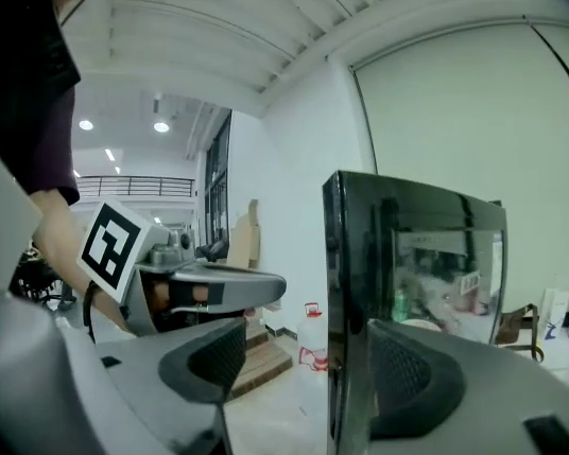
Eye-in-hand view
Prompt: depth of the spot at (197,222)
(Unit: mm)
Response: around 5455 mm

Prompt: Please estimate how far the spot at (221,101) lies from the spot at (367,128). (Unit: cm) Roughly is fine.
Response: around 168 cm

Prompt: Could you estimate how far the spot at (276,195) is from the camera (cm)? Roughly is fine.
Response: around 167 cm

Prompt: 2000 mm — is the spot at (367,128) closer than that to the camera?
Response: yes

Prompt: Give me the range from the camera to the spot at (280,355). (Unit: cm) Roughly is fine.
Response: around 103 cm

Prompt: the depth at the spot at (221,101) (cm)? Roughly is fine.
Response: around 162 cm

